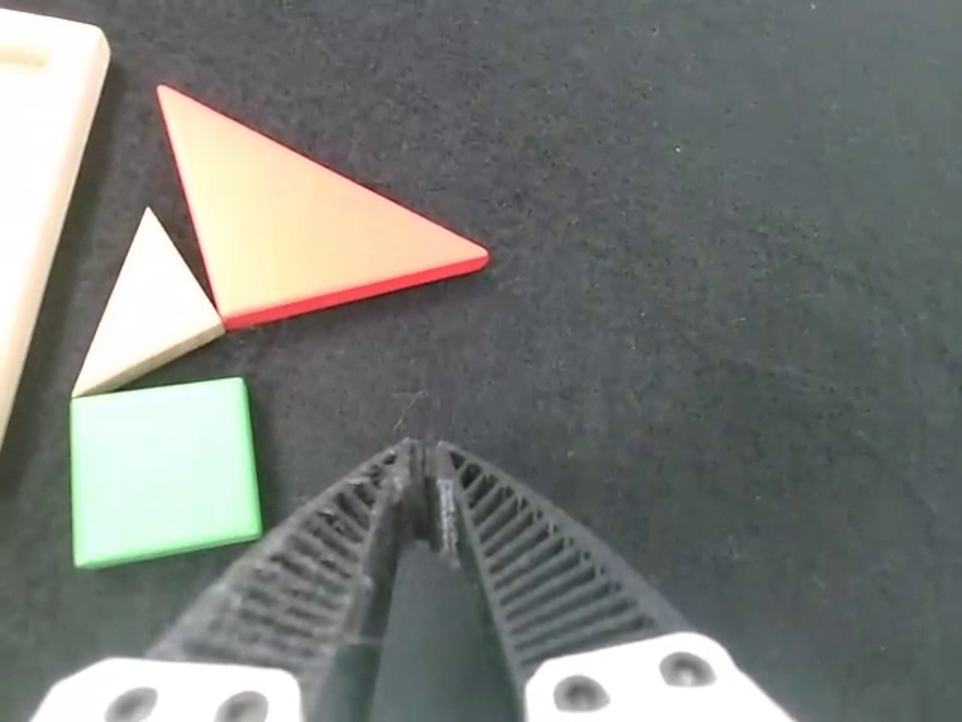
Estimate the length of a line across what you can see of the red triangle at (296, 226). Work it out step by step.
Actual size ≈ 4.7 cm
Edges: (245, 326), (327, 167)
Apparent size = √((327 - 245)² + (326 - 167)²) = 179 px
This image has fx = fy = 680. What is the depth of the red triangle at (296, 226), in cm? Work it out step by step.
Distance = focal length · actual size / apparent size = 680 · 4.7 / 179 = 17.9 cm
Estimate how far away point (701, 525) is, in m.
0.171
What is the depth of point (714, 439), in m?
0.177
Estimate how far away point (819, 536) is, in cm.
17.7
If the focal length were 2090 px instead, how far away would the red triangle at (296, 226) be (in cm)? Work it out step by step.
Distance = focal length · actual size / apparent size = 2090 · 4.7 / 179 = 54.9 cm
